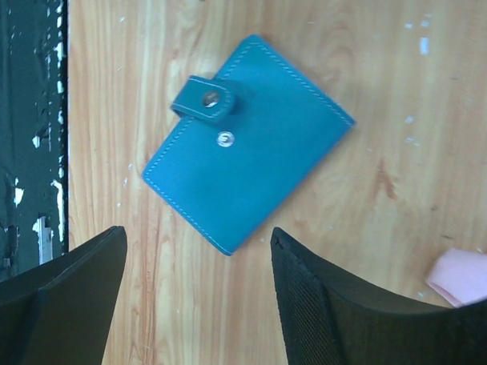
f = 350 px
the teal-blue leather card holder width, estimated: 4 inches
